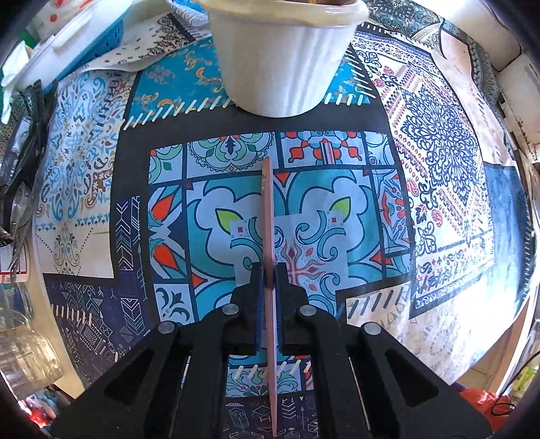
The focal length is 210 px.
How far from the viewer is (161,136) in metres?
0.13

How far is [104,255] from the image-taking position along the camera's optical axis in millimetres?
121

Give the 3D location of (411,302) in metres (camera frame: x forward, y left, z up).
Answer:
(0.128, -0.113, -0.068)

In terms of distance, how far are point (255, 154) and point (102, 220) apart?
13.1 centimetres

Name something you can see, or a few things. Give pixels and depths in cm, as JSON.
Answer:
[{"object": "pink chopstick", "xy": [268, 216], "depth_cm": 12.7}, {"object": "white holder cup", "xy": [284, 64], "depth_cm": 8.5}, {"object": "tabletop", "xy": [439, 169], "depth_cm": 14.5}]

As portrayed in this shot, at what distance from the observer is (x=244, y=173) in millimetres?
134

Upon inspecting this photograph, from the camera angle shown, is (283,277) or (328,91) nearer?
(283,277)

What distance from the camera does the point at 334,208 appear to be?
133 millimetres

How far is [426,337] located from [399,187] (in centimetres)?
13.9

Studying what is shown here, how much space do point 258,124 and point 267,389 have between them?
0.20m

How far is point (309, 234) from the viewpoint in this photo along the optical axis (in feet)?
0.43

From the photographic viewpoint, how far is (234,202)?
0.430 ft

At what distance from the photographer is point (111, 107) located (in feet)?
0.45

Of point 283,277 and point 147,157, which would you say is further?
point 147,157

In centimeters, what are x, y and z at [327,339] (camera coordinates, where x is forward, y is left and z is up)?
(6.1, -2.0, -4.2)

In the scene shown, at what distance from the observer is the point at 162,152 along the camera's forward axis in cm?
13.3

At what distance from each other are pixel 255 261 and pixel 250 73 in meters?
0.11
